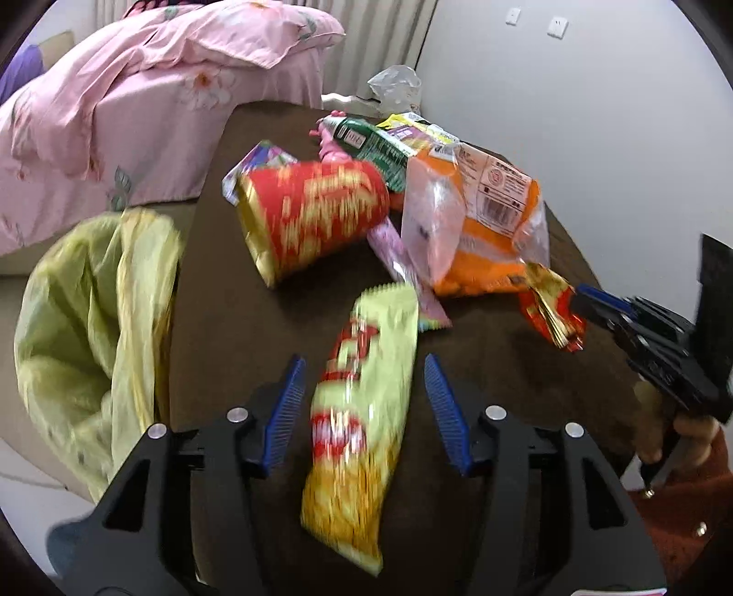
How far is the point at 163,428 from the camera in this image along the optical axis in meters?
0.061

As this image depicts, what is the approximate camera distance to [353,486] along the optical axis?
3.41 inches

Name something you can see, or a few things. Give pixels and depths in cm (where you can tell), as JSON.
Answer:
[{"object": "yellow-green trash bag", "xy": [92, 321]}, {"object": "red-and-gold paper cup", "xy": [316, 216], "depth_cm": 14.5}, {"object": "brown table", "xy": [229, 321], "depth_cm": 15.7}, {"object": "long green-yellow snack bag", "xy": [362, 413], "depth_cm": 10.2}]

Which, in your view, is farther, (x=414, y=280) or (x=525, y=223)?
(x=525, y=223)

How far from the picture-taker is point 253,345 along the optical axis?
0.153 meters

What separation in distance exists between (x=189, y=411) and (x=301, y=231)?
115mm

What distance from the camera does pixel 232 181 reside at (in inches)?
8.48

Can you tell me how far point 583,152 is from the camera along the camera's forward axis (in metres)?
0.534

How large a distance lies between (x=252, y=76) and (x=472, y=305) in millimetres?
437

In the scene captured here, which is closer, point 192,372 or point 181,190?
point 192,372

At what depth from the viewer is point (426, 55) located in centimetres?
142.9

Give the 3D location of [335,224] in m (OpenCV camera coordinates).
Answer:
(-0.015, -0.039, 0.154)

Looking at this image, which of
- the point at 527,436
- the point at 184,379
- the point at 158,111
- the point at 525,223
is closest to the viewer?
the point at 527,436

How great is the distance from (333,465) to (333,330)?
0.094 m

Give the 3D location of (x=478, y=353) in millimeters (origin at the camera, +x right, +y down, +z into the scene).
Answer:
(87, 45, 195)

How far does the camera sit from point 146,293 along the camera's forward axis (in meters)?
0.141

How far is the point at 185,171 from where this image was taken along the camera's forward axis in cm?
41.6

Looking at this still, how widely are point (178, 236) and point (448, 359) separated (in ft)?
0.727
